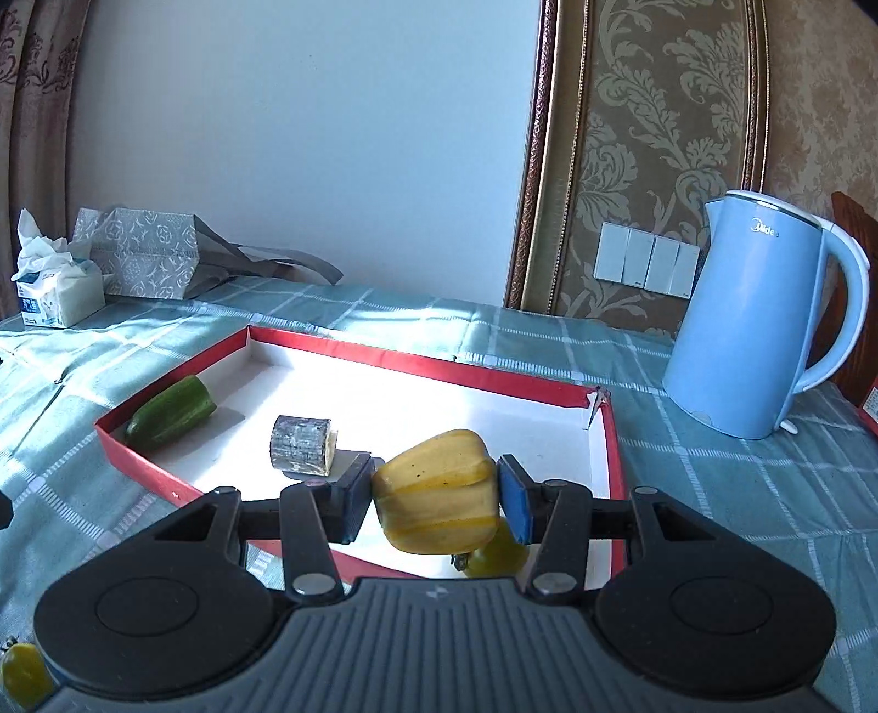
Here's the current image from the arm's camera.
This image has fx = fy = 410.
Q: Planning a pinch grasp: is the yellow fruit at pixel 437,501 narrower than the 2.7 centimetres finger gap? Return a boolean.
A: False
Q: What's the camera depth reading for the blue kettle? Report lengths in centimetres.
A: 31.4 centimetres
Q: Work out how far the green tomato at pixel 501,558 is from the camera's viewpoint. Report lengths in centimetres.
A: 15.5 centimetres
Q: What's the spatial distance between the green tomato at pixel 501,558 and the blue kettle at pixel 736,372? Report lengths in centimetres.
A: 31.2 centimetres
